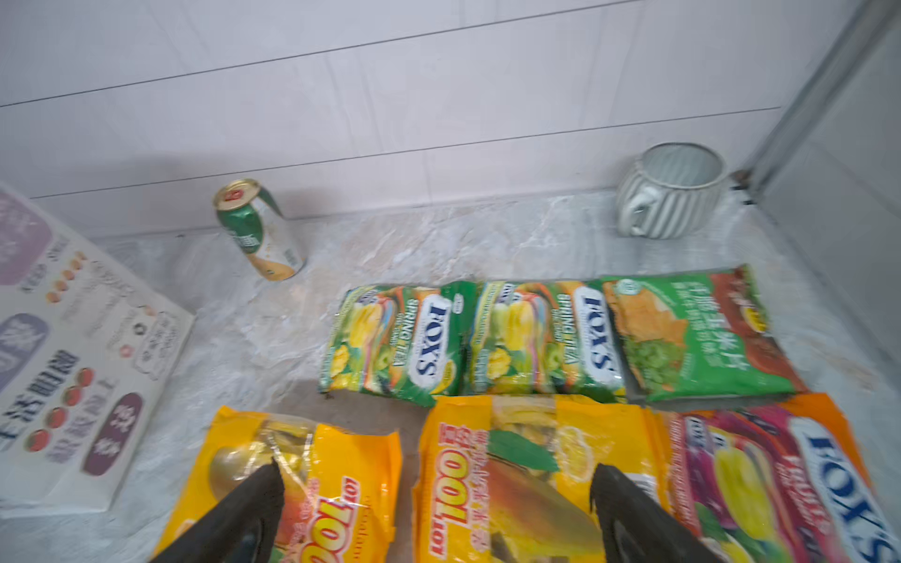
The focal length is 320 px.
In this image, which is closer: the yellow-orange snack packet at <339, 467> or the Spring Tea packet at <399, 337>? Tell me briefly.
Should be the yellow-orange snack packet.
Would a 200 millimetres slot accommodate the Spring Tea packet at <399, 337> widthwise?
Yes
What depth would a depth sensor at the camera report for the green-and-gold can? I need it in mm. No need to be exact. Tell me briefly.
I'd estimate 358 millimetres.
